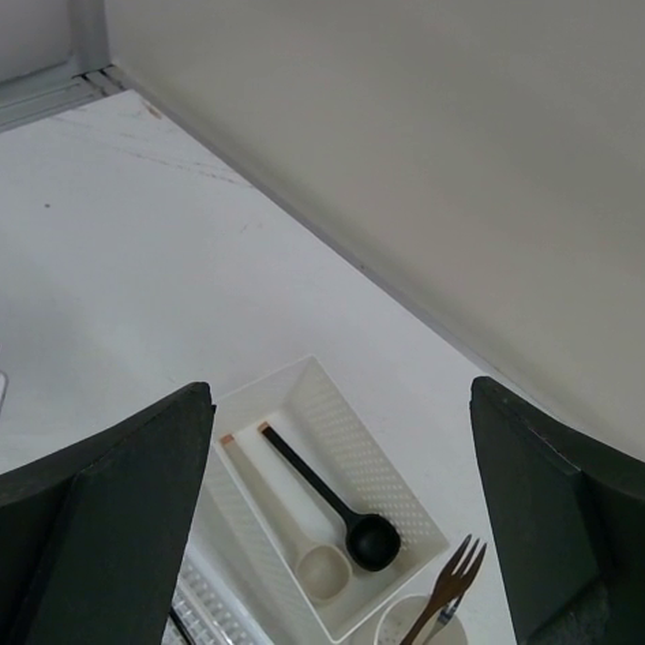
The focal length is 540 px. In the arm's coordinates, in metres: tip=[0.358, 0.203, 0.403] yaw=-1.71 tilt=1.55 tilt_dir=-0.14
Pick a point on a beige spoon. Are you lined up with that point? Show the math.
Beige spoon: at (322, 569)
Where the gripper would land if it went straight down: (218, 627)
Error right in the picture ≈ 0.082 m
Error up in the picture ≈ 0.048 m
Picture right, in the arm's axes = (cos(yaw), sin(yaw)) = (cos(-1.71), sin(-1.71)) = (-0.139, -0.990)
Picture up, in the arm's axes = (-sin(yaw), cos(yaw)) = (0.990, -0.139)
Move = error right × picture right + error up × picture up = 0.082 × (-0.139, -0.990) + 0.048 × (0.990, -0.139) = (0.036, -0.088) m
Target = tip + move = (0.358, 0.203) + (0.036, -0.088) = (0.394, 0.115) m
Length of the move = √(0.036² + (-0.088)²) = 0.095 m
Lined up (within 0.02 m)? 0.095 ≥ 0.02, so no
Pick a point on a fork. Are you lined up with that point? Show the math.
Fork: at (458, 573)
Where the gripper would land if it went straight down: (218, 627)
Error right in the picture ≈ 0.162 m
Error up in the picture ≈ 0.026 m
Picture right, in the arm's axes = (cos(yaw), sin(yaw)) = (cos(-1.71), sin(-1.71)) = (-0.139, -0.990)
Picture up, in the arm's axes = (-sin(yaw), cos(yaw)) = (0.990, -0.139)
Move = error right × picture right + error up × picture up = 0.162 × (-0.139, -0.990) + 0.026 × (0.990, -0.139) = (0.003, -0.164) m
Target = tip + move = (0.358, 0.203) + (0.003, -0.164) = (0.361, 0.039) m
Length of the move = √(0.003² + (-0.164)²) = 0.164 m
Lined up (within 0.02 m)? 0.164 ≥ 0.02, so no
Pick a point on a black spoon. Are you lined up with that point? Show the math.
Black spoon: at (374, 542)
Where the gripper would land if it went straight down: (218, 627)
Error right in the picture ≈ 0.123 m
Error up in the picture ≈ 0.069 m
Picture right, in the arm's axes = (cos(yaw), sin(yaw)) = (cos(-1.71), sin(-1.71)) = (-0.139, -0.990)
Picture up, in the arm's axes = (-sin(yaw), cos(yaw)) = (0.990, -0.139)
Move = error right × picture right + error up × picture up = 0.123 × (-0.139, -0.990) + 0.069 × (0.990, -0.139) = (0.051, -0.131) m
Target = tip + move = (0.358, 0.203) + (0.051, -0.131) = (0.409, 0.072) m
Length of the move = √(0.051² + (-0.131)²) = 0.141 m
Lined up (within 0.02 m)? 0.141 ≥ 0.02, so no
